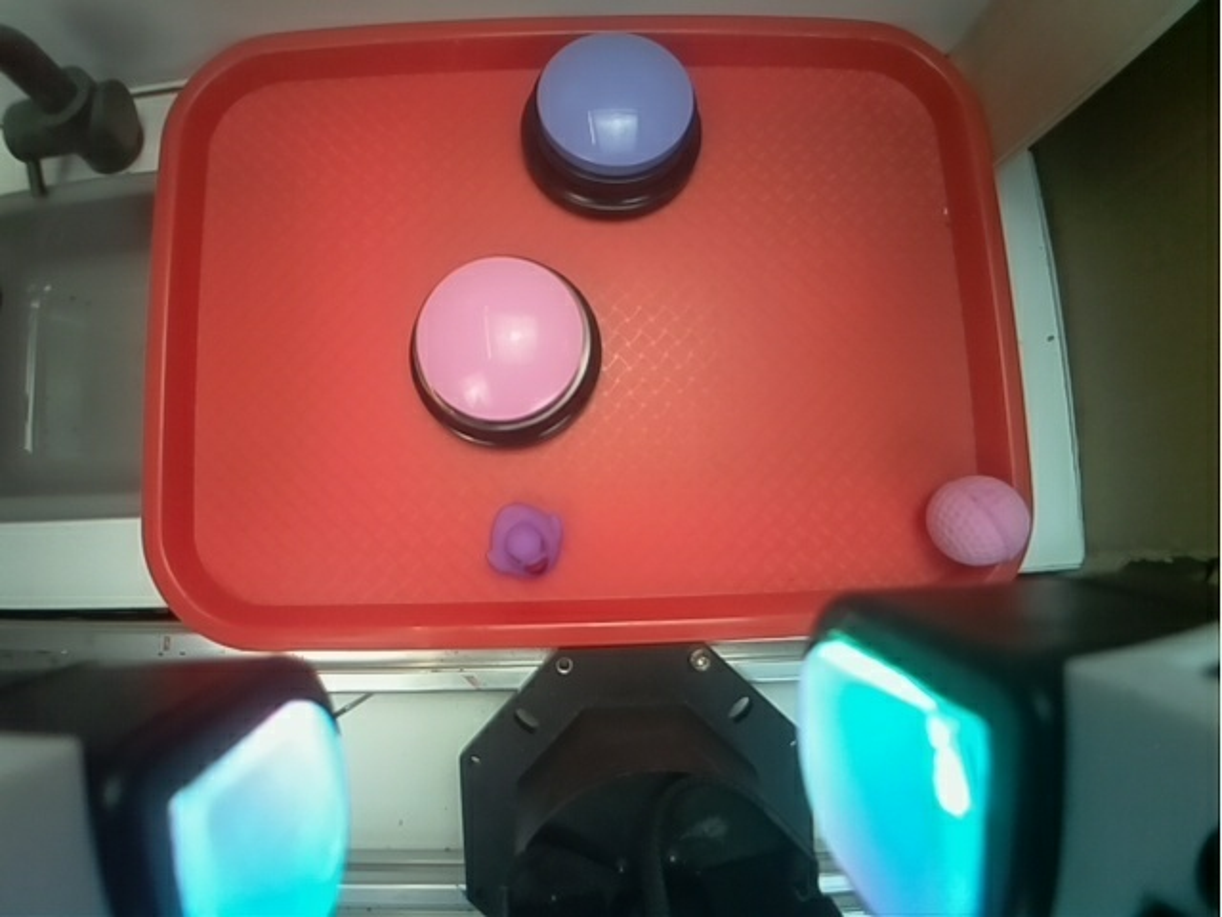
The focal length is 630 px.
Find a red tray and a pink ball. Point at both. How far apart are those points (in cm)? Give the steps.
Red tray: pixel (802, 249), depth ≈ 31.8 cm
Pink ball: pixel (980, 522), depth ≈ 27.7 cm
Difference across the image ≈ 15.2 cm
Depth difference = 31.8 - 27.7 = 4.1 cm
Total distance = sqrt(difference across the image^2 + depth difference^2) = sqrt(15.2^2 + 4.1^2) = 15.7 cm
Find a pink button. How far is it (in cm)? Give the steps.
Pixel: (503, 346)
Opposite edges: (505, 256), (505, 438)
Size in the image = 438 - 256 = 182 px
Real size ≈ 7.9 cm
Depth = focal length * real size / size in the image = 630 * 7.9 / 182 = 27.3 cm
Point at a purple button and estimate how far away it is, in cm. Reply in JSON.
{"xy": [611, 117], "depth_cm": 28.9}
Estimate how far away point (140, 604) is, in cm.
29.9
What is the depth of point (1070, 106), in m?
0.29
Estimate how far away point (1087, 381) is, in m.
0.32
